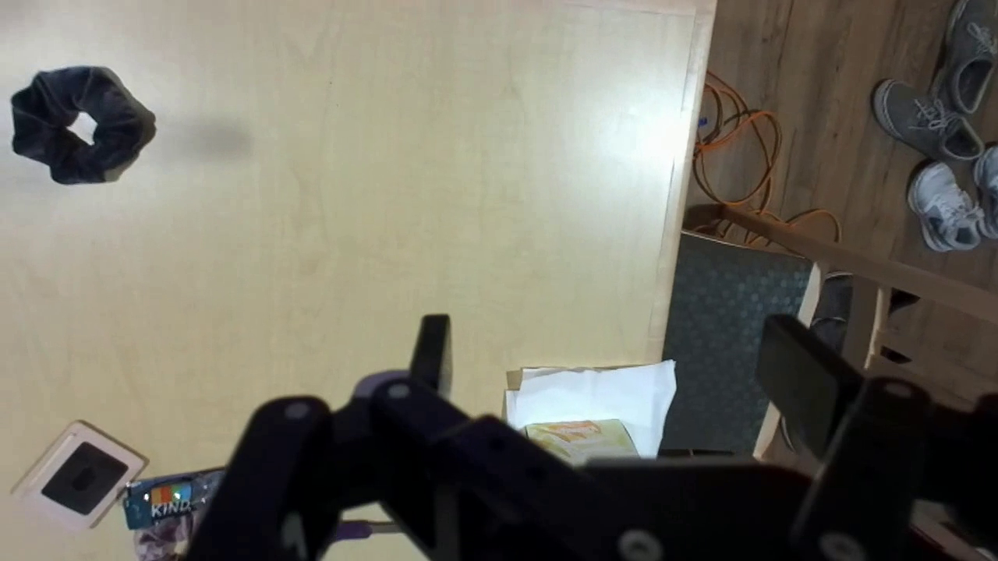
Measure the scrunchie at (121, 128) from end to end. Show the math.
True size ≈ 10.1 cm
Endpoints: (40, 162), (121, 81)
Size in pixels = sqrt((121 - 40)^2 + (162 - 81)^2) = 115 px
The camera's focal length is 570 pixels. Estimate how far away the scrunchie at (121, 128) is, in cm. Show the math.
Distance from the camera = focal length * true size / size in pixels = 570 * 10.1 / 115 = 50.1 cm
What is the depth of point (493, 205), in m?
0.580
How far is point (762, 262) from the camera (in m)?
1.002
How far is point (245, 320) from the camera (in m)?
0.583
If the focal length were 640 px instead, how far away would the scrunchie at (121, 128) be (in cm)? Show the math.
Distance from the camera = focal length * true size / size in pixels = 640 * 10.1 / 115 = 56.2 cm
